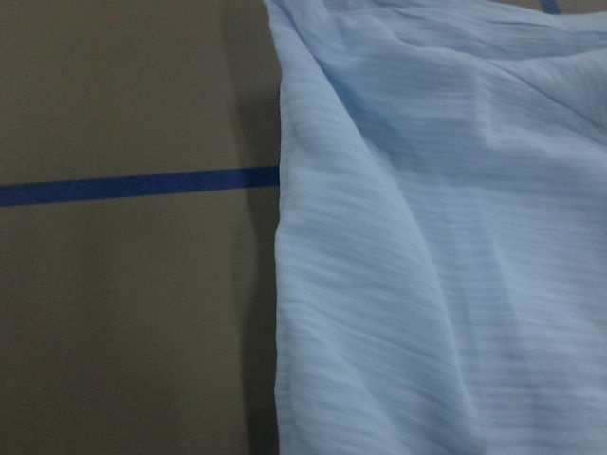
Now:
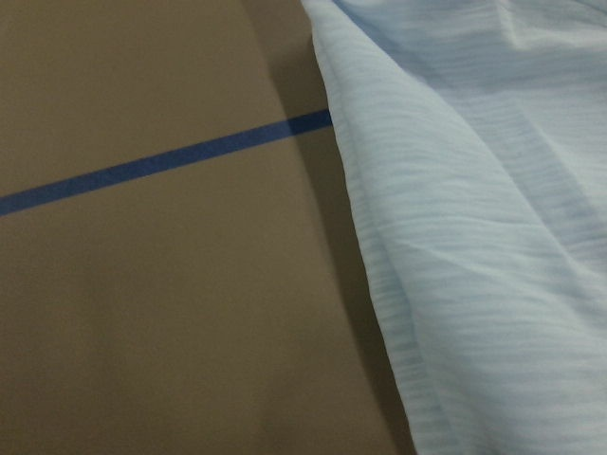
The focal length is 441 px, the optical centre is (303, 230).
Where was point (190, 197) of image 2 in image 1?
[107, 236]
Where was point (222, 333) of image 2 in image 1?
[102, 401]
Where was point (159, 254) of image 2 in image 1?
[56, 295]
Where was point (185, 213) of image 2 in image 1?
[97, 254]
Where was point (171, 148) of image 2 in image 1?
[102, 175]
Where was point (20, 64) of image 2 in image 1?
out of view
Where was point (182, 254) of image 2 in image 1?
[81, 300]
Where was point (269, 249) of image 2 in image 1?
[179, 314]
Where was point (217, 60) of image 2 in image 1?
[178, 86]
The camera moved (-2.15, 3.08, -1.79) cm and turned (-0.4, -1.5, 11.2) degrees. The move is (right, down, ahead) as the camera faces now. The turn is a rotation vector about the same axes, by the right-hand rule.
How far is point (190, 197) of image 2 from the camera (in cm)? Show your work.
Match in image 1: (107, 236)
Lens distortion: small
With the camera's turn undone = (107, 236) rotated by (0.4, 1.5, -11.2) degrees = (125, 269)
Shift in y = 269 − 197 = 72 px
Pixels from centre = 269 − 230 = 39 px
Depth = (focal length × move down − pixels from centre × move ahead) / shift = (441 × 3.08 − 39 × (-1.79)) / 72 = (1358.28 − (-69.81)) / 72 = 1428.09 / 72 = 19.8 cm
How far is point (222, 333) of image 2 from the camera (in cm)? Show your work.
Match in image 1: (102, 401)
Lens distortion: small
With the camera's turn undone = (102, 401) rotated by (0.4, 1.5, -11.2) degrees = (152, 430)
Shift in y = 430 − 333 = 97 px
Pixels from centre = 430 − 230 = 200 px
Depth = (focal length × move down − pixels from centre × move ahead) / shift = (441 × 3.08 − 200 × (-1.79)) / 97 = (1358.28 − (-358)) / 97 = 1716.28 / 97 = 17.7 cm
